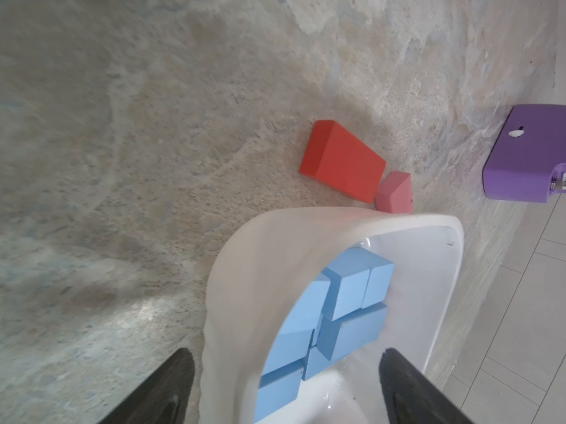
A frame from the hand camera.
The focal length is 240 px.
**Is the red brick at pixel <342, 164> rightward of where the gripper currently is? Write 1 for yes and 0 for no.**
1

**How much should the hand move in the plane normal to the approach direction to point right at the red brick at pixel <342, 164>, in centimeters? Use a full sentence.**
The in-plane displacement from the gripper axis to the red brick at pixel <342, 164> amounts to 3.1 centimeters right and 5.5 centimeters up.

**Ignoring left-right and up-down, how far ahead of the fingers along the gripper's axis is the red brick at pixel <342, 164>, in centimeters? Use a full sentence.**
Only counting the approach direction, the red brick at pixel <342, 164> is forward of the fingertip plane by 7.0 centimeters.

